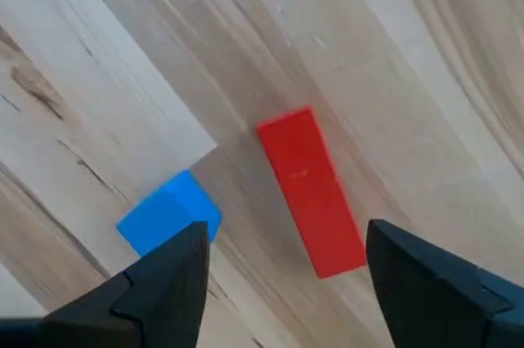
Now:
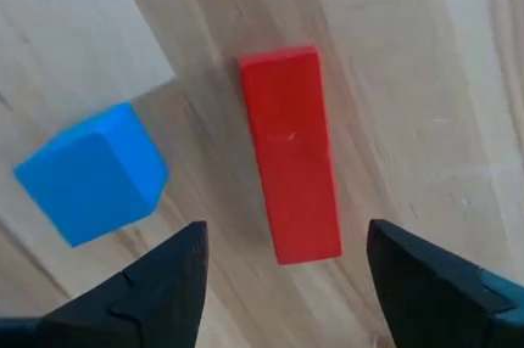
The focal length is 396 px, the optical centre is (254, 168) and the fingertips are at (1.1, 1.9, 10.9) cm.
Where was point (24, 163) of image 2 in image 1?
[122, 218]
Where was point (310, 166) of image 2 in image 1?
[324, 192]
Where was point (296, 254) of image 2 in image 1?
[330, 268]
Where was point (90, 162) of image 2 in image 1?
[165, 210]
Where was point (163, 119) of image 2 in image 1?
[212, 176]
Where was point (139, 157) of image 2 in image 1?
[198, 204]
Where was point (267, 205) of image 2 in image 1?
[299, 229]
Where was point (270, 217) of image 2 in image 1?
[304, 239]
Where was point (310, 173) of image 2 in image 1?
[325, 197]
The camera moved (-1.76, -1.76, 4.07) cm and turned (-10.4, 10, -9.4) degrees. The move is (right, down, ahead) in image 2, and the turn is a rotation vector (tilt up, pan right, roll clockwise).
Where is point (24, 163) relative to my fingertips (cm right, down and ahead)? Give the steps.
Match in image 1: (122, 218)
Lens distortion: small
Without the rotation = (122, 218) rotated by (10.4, -10, 9.4) degrees = (39, 117)
Shift in y = 117 - 163 = -46 px
Pixels from centre = 117 - 168 = -51 px
Depth = (focal length * move down - pixels from centre * move ahead) / shift = (396 * (-1.76) - (-51) * 4.07) / (-46) = (-696.96 - (-207.57)) / (-46) = -489.39 / (-46) = 10.6 cm
Right of the camera = (x - centre x) * depth / focal length = (24 - 254) * 10.6 / 396 = -6.2 cm
Down from the camera = (y - centre y) * depth / focal length = (163 - 168) * 10.6 / 396 = -0.1 cm
Offset = (right, down, depth) - fingertips = (-6.2, -0.1, 10.6) - (1.1, 1.9, 10.9) = (-7.3, -2.0, -0.3) cm
Between the fingers? no
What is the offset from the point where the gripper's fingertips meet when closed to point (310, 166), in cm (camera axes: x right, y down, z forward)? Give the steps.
Match in image 1: (324, 192)
Lens distortion: small
Without the rotation = (324, 192) rotated by (10.4, -10, 9.4) degrees = (256, 126)
Shift in x = 256 - 310 = -54 px
Pixels from centre = 256 - 254 = 2 px
Depth = (focal length * move right - pixels from centre * move ahead) / shift = (396 * (-1.76) - 2 * 4.07) / (-54) = (-696.96 - 8.14) / (-54) = -705.1 / (-54) = 13.1 cm
Right of the camera = (x - centre x) * depth / focal length = (310 - 254) * 13.1 / 396 = 1.9 cm
Down from the camera = (y - centre y) * depth / focal length = (166 - 168) * 13.1 / 396 = -0.1 cm
Offset = (right, down, depth) - fingertips = (1.9, -0.1, 13.1) - (1.1, 1.9, 10.9) = (0.8, -2.0, 2.2) cm
Between the fingers? no
